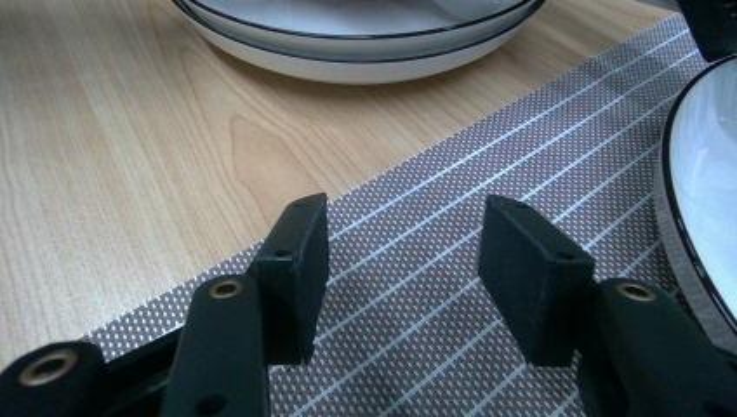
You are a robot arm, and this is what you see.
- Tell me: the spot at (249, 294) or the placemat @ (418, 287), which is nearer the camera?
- The spot at (249, 294).
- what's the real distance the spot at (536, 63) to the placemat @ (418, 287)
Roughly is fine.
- Around 132 mm.
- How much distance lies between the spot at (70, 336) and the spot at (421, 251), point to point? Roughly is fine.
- Around 105 mm.
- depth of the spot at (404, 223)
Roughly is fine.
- Around 129 mm.
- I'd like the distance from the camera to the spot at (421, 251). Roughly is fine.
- Around 123 mm.
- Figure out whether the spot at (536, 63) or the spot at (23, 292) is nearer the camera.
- The spot at (23, 292).
